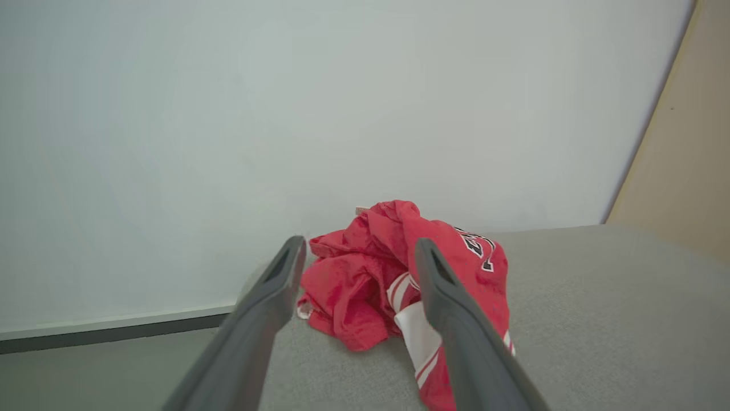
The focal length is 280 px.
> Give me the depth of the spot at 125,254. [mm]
584 millimeters
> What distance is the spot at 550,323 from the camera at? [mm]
310 millimeters
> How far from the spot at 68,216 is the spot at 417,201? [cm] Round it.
77 centimeters
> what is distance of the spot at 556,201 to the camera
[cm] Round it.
100 centimeters
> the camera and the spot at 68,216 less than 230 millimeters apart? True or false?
false
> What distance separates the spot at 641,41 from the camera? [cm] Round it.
81 centimeters
